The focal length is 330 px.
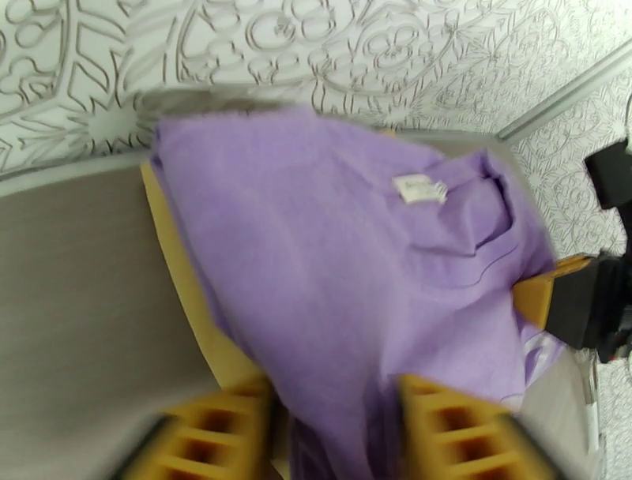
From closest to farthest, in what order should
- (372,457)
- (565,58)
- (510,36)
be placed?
(372,457)
(510,36)
(565,58)

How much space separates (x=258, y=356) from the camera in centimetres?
8.8

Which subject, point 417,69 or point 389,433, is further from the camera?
point 417,69

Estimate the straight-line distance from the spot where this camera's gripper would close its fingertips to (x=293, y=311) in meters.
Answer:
0.03

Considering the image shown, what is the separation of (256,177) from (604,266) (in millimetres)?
217

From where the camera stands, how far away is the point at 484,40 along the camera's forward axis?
0.669 ft

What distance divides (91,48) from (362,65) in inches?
6.18

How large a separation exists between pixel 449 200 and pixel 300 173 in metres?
0.10

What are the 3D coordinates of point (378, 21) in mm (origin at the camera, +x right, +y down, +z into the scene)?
(29, -118, 153)

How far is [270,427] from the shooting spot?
0.07 m

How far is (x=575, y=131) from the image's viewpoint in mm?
424

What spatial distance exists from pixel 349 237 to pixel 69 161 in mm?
146

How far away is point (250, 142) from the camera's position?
0.12 metres

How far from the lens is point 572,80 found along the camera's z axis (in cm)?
36.4

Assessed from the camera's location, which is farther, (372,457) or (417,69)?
(417,69)

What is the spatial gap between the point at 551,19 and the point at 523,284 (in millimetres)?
242

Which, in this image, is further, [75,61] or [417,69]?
[417,69]

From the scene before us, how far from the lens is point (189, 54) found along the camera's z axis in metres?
0.12

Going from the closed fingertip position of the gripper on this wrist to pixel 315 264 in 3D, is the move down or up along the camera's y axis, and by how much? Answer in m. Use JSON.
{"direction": "up", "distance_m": 0.039}

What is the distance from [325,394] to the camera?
0.08 m

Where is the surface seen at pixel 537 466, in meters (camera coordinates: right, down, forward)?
(0.040, 0.044, 0.039)

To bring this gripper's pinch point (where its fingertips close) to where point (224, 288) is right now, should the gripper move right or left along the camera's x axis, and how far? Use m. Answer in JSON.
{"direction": "left", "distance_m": 0.032}

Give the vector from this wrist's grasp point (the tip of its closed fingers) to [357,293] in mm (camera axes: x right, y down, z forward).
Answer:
(8, -29, 16)

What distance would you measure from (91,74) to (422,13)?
0.583 ft

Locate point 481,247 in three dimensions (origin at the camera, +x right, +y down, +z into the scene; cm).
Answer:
(9.3, 0.8, 18.3)

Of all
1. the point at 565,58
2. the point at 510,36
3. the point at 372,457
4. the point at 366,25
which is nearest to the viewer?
the point at 372,457

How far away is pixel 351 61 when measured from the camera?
18.1 cm
